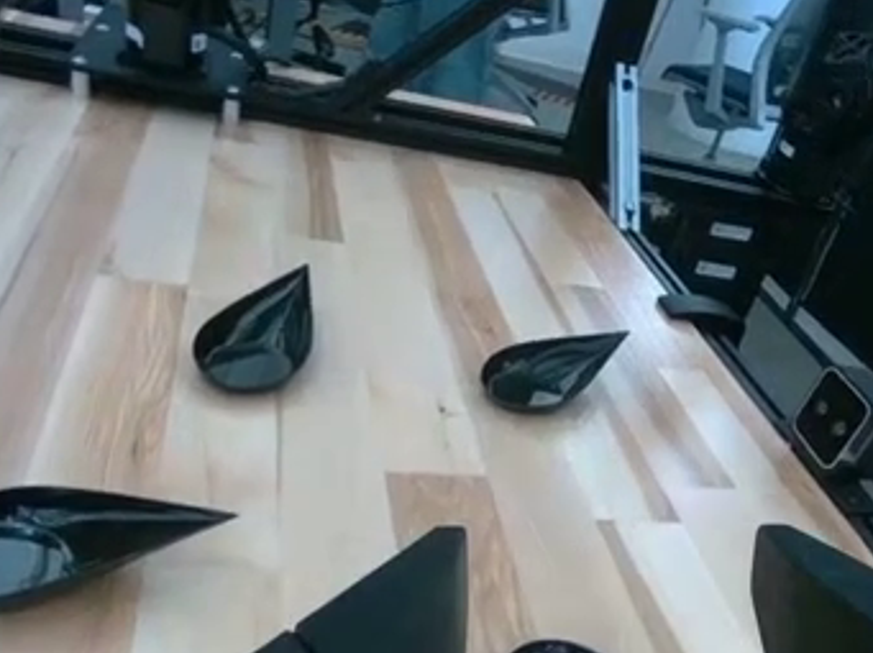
<question>In the direction the fingers point, how far is the glossy black leaf-shaped mini plate at pixel (14,544) ahead of the jaws? Tell me briefly.</question>
<answer>0.132 meters forward.</answer>
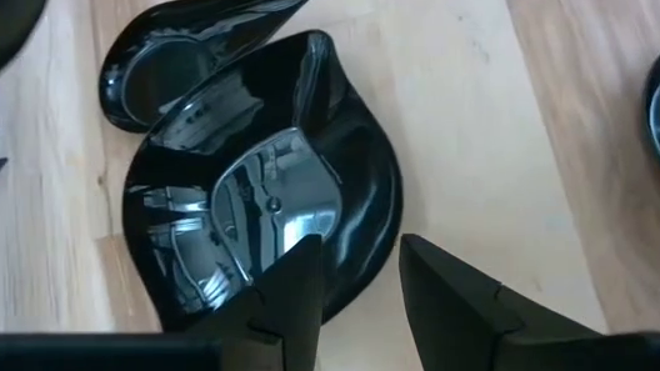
<question>In the direction the fingers point, how far is the glossy black leaf-shaped mini plate at pixel (264,169) ahead of the jaws? Tell me briefly.</question>
<answer>0.025 meters forward.</answer>
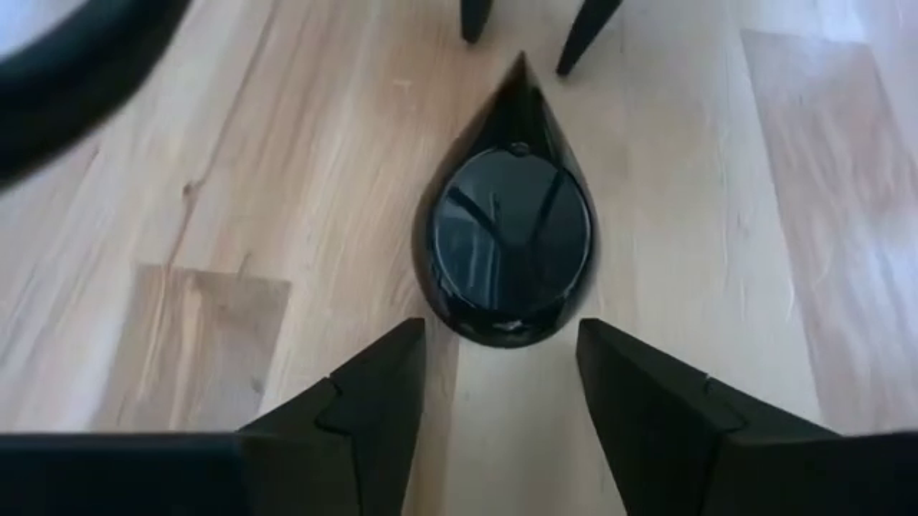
<question>In the direction the fingers point, how far is the glossy black teardrop plate at pixel (505,221) ahead of the jaws? Tell me briefly.</question>
<answer>0.009 meters forward.</answer>
